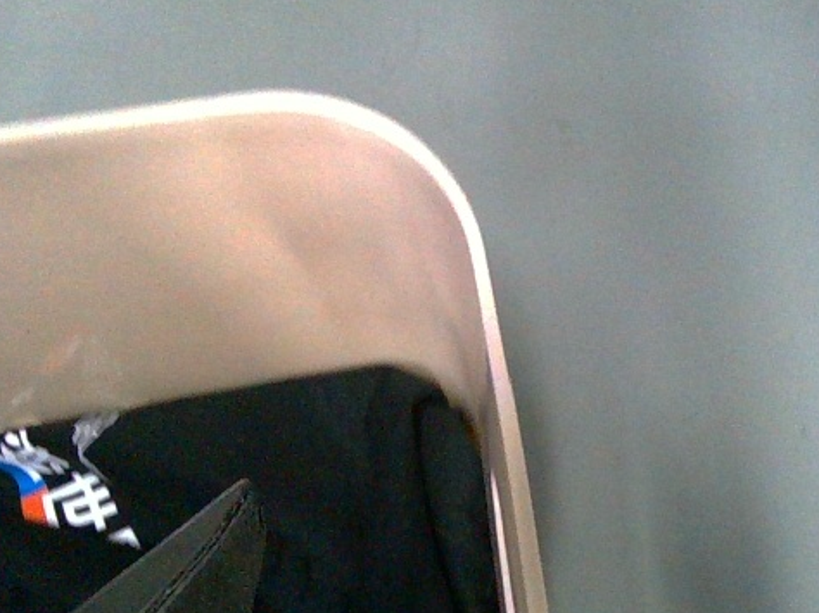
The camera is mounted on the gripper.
Q1. Is the black garment seen at [368, 584] further left than the gripper is? (yes/no)
A1. Yes

Q2. What forward advance puts the fingertips level with the black garment seen at [368, 584] (mm)?
A2. 104 millimeters

